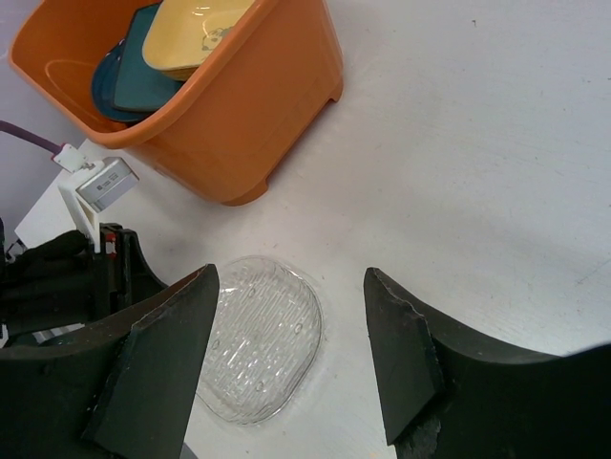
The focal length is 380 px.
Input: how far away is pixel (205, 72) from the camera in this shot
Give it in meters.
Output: 0.280 meters.
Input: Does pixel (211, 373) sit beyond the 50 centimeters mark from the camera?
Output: No.
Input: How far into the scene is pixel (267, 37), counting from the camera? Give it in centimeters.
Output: 30.7 centimeters.
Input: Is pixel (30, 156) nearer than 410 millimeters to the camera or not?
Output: No.
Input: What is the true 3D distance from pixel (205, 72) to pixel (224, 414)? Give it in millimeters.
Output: 296 millimeters.
